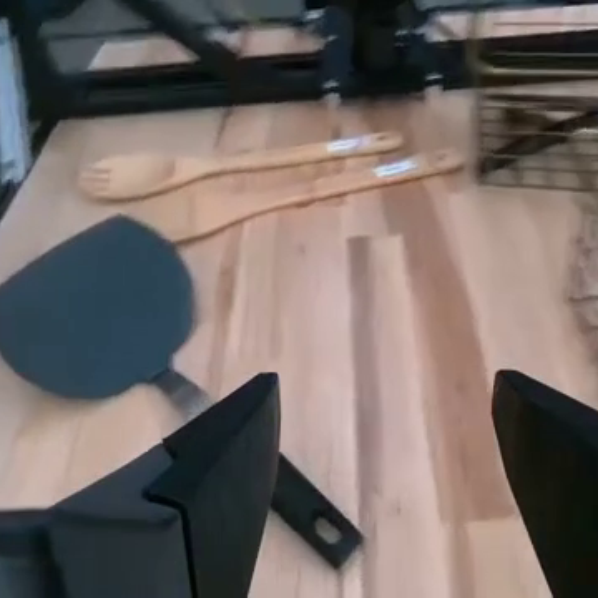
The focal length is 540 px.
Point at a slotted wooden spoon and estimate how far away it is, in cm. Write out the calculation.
Location: (125, 176)
Opposite edges: (78, 181), (366, 155)
Apparent size = √((366 − 78)² + (181 − 155)²) = 289 px
Actual size ≈ 27.3 cm
Depth = focal length × actual size / apparent size = 540 × 27.3 / 289 = 51.0 cm
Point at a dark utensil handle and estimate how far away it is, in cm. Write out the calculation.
Location: (306, 509)
Opposite edges: (293, 529), (324, 497)
Apparent size = √((324 − 293)² + (529 − 497)²) = 45 px
Actual size ≈ 2.3 cm
Depth = focal length × actual size / apparent size = 540 × 2.3 / 45 = 27.6 cm
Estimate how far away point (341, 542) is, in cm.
28.3
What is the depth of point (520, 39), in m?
0.610
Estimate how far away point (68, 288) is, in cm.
35.8
